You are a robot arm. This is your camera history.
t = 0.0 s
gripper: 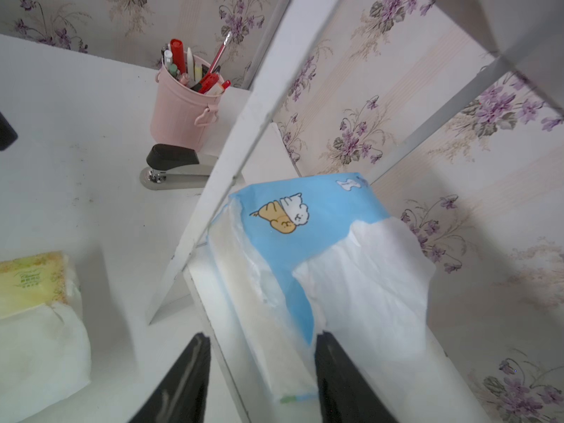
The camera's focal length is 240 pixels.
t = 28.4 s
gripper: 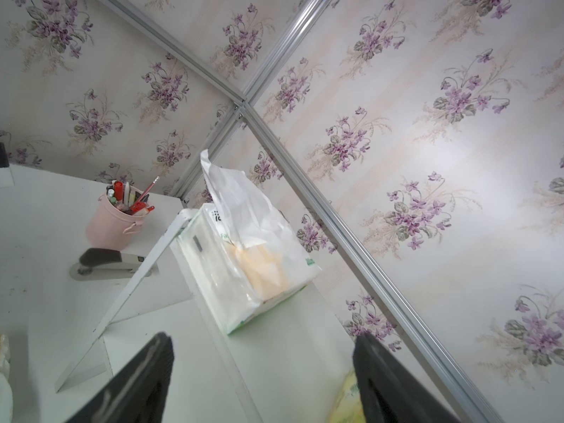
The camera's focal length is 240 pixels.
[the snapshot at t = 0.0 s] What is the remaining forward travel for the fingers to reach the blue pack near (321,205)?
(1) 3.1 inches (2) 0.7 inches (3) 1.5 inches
1
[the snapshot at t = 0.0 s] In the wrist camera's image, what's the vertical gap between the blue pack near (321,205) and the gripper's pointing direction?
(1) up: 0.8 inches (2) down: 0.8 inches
1
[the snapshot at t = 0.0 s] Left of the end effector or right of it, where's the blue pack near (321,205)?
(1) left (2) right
2
